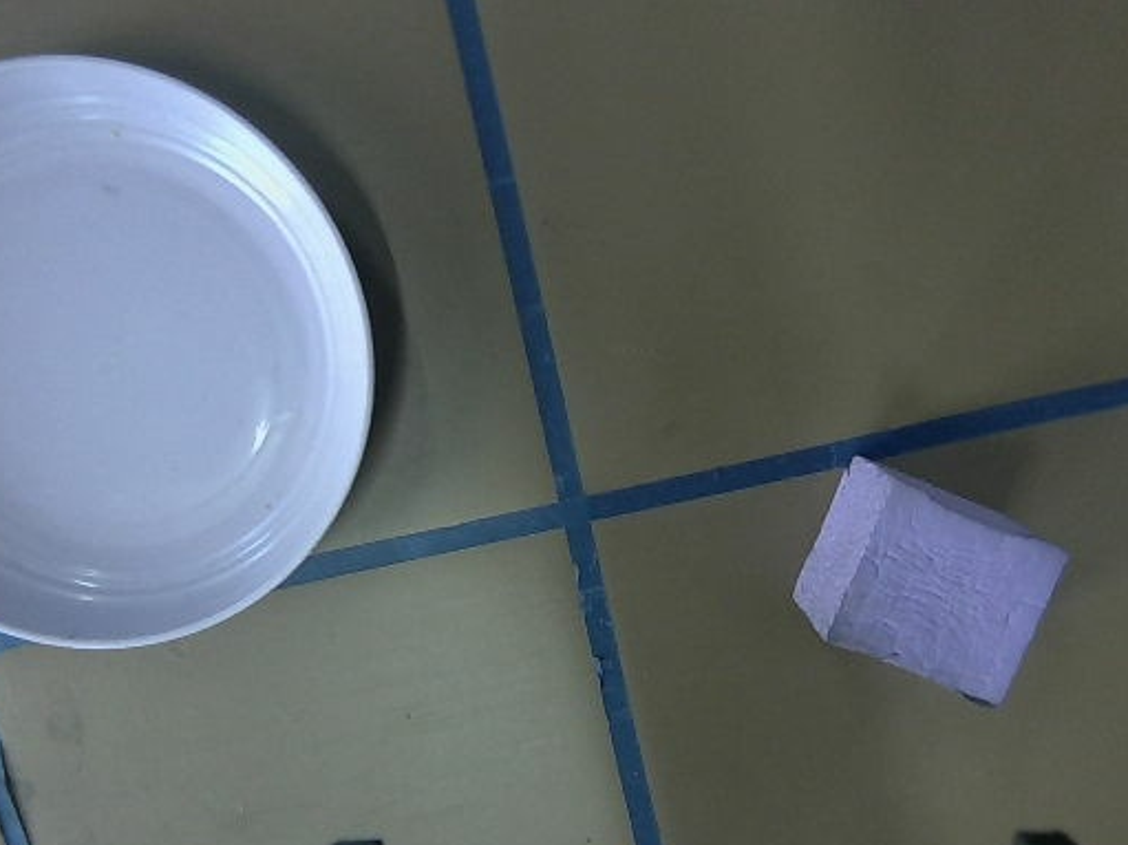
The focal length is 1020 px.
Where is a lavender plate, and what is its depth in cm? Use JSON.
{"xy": [120, 347], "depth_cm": 36.1}
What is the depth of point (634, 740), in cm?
39.0
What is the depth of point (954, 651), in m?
0.321
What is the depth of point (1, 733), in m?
0.386
